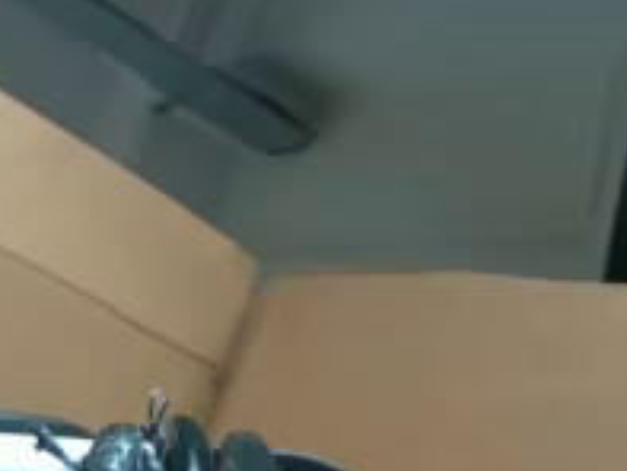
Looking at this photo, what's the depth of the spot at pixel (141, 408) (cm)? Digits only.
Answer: 108.8
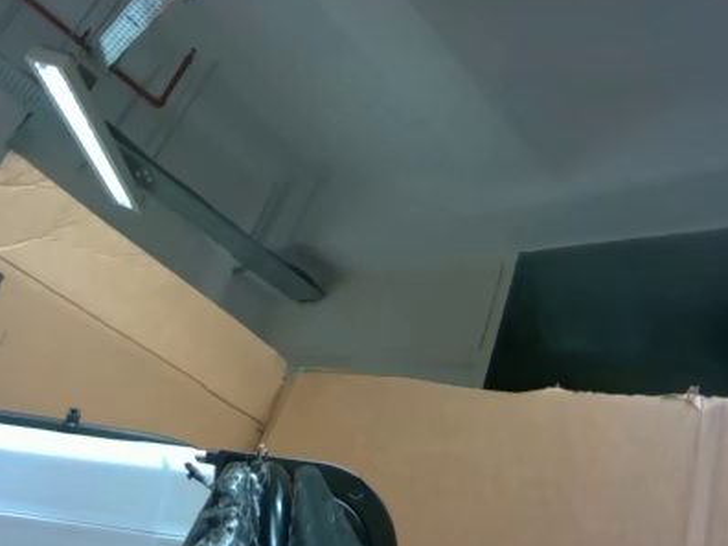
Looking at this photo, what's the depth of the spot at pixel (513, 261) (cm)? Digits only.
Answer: 287.6
